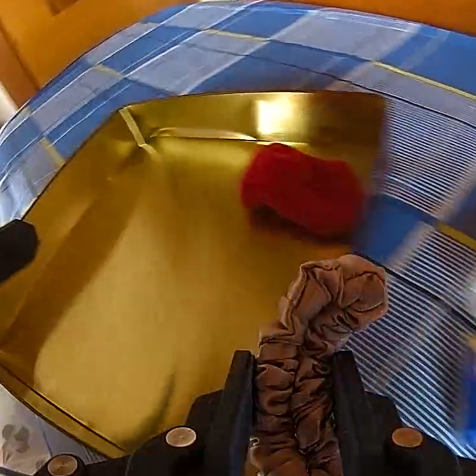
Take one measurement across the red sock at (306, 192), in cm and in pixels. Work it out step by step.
Actual span ≈ 8.5 cm
Opposite edges: (243, 175), (362, 208)
Span in pixels = sqrt((362 - 243)^2 + (208 - 175)^2) = 123 px
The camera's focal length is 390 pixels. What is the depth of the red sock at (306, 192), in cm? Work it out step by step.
Distance = focal length * actual span / span in pixels = 390 * 8.5 / 123 = 27.0 cm
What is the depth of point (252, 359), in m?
0.114
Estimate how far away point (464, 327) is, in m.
0.204
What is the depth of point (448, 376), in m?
0.191
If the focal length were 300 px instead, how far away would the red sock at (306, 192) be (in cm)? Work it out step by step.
Distance = focal length * actual span / span in pixels = 300 * 8.5 / 123 = 20.7 cm
